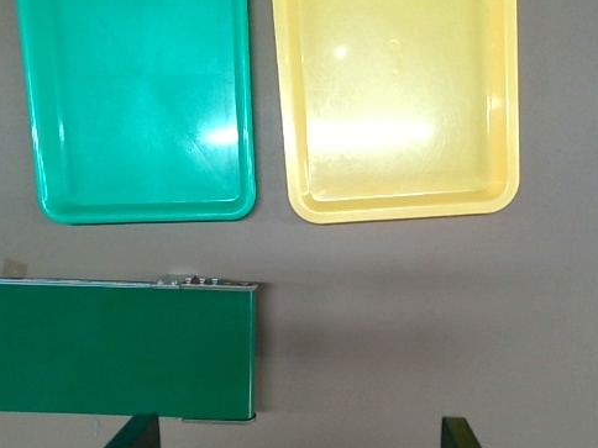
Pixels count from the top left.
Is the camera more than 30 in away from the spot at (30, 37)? no
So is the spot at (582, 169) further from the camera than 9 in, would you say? yes
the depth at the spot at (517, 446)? 22.7 in
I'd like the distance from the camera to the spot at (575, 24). 21.1 in
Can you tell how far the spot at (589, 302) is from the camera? 21.9 in
